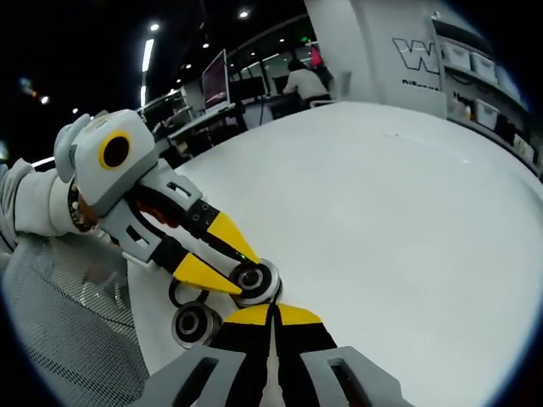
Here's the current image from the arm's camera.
Between the point at <220, 240> and the point at <310, 203>, the nearer to the camera turns out to be the point at <220, 240>.
The straight-line distance between the point at <352, 99> and the point at <299, 81> is 63.1 centimetres.
Measured from the camera, the point at <352, 99> sits behind the point at <269, 315> by 149.6 centimetres.
